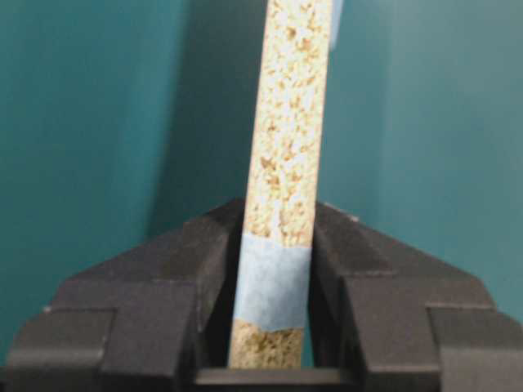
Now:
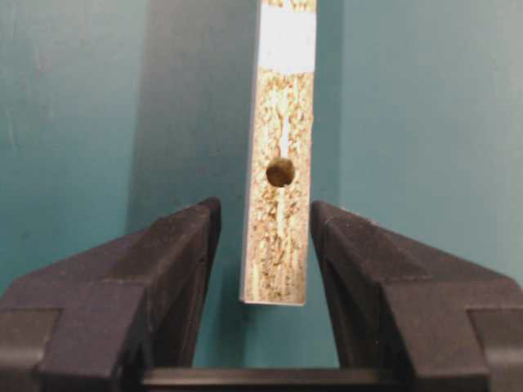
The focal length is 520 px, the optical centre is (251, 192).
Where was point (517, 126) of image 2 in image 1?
out of view
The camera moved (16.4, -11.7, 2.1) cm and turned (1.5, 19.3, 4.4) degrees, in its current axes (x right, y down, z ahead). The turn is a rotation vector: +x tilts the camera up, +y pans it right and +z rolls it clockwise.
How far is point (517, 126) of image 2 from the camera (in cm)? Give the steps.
Same point in image 1: out of view, so can't triangulate
Depth ≈ 19.1 cm
